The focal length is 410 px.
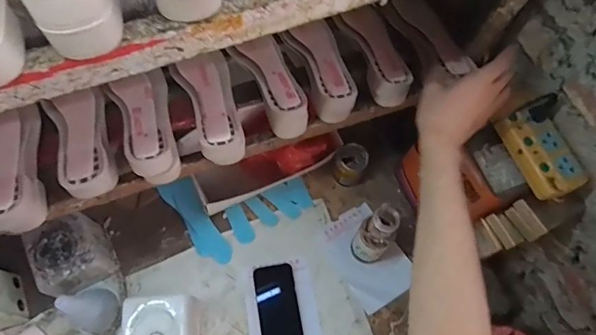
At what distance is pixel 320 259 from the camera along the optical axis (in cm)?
80.6

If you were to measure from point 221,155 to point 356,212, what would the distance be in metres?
0.410

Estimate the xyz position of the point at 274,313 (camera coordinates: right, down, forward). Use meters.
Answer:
(-0.045, 0.272, 0.760)

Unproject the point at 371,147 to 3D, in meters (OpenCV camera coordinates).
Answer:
(0.158, -0.042, 0.891)

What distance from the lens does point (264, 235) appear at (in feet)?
2.689

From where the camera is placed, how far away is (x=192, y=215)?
2.691ft

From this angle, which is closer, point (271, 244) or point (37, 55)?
point (37, 55)

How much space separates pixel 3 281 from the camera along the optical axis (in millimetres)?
694

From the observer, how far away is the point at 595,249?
63.1 cm

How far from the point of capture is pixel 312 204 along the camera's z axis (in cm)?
85.2

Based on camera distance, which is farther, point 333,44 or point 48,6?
point 333,44

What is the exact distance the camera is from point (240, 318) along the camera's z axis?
0.755 m

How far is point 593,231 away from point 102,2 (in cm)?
70.0

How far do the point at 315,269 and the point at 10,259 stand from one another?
556 millimetres

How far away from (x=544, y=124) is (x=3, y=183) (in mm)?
709

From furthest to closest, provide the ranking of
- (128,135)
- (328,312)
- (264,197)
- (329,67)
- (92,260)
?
1. (264,197)
2. (328,312)
3. (92,260)
4. (329,67)
5. (128,135)

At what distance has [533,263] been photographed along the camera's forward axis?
78.5 centimetres

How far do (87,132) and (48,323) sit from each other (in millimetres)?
440

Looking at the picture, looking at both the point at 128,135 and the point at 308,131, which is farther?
the point at 308,131

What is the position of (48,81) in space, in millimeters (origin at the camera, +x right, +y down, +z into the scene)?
(-191, -66, 313)

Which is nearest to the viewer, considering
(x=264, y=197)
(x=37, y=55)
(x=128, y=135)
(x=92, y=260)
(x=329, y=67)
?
(x=37, y=55)

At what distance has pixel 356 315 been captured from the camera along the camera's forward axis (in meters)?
0.773

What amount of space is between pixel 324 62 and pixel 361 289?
1.446ft
